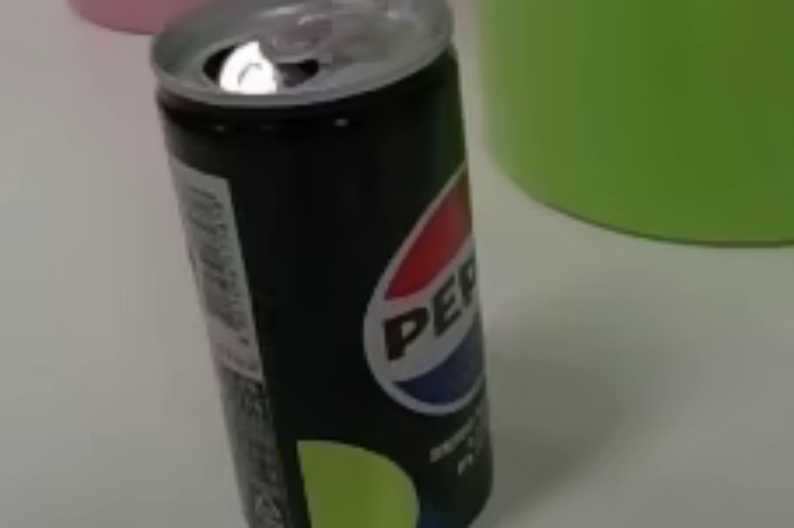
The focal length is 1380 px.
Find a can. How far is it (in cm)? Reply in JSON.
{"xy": [323, 197], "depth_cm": 22.2}
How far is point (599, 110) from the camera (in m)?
0.353
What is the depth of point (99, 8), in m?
0.535
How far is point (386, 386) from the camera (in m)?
0.242
